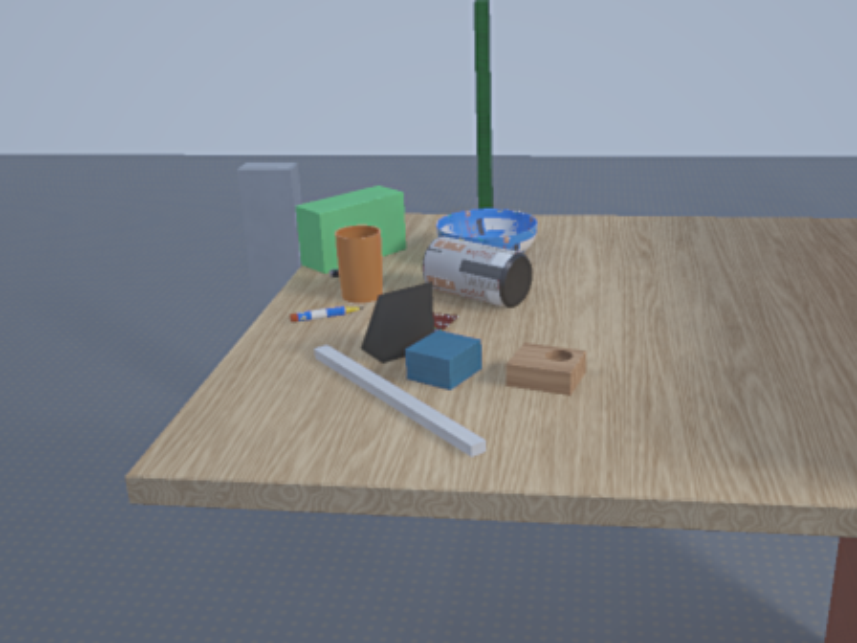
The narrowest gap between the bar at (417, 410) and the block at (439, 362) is 0.029 metres.
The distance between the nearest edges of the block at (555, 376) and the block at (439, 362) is 0.037 metres.
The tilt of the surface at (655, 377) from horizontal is 0 deg.
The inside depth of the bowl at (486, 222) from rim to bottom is 0.047 metres.
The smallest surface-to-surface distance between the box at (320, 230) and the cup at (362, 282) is 0.073 metres.
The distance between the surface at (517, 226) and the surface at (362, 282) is 0.278 metres.
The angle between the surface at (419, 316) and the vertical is 0 deg.
